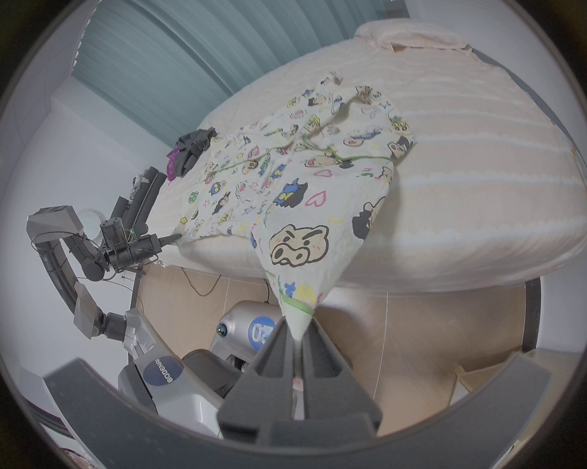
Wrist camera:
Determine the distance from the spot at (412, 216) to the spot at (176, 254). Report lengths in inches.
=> 24 inches
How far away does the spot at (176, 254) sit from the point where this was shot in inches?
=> 18 inches
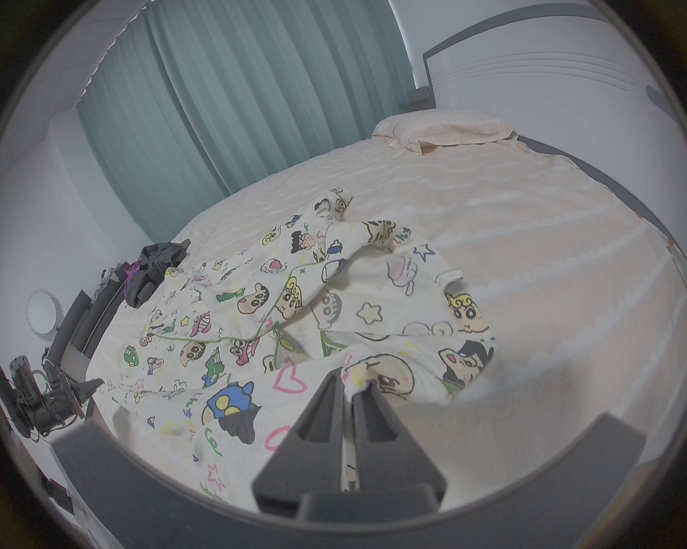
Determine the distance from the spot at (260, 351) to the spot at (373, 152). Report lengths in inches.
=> 29 inches
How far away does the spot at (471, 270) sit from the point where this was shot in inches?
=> 6 inches
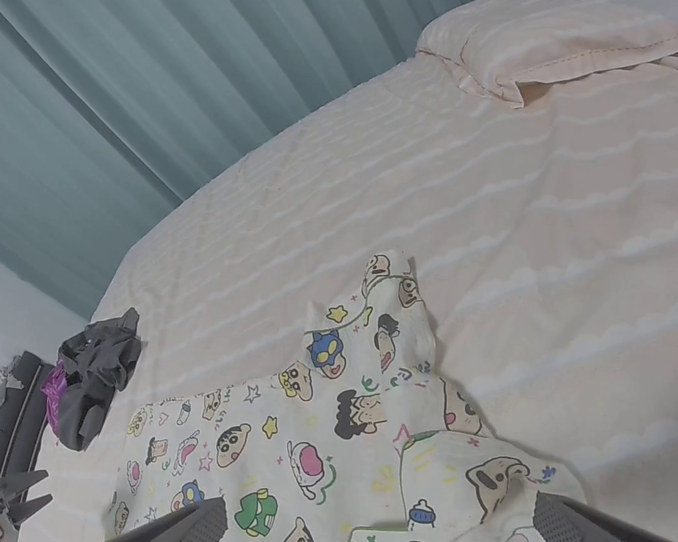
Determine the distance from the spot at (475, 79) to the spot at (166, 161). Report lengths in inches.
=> 59 inches
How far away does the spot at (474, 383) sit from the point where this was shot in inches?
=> 9 inches
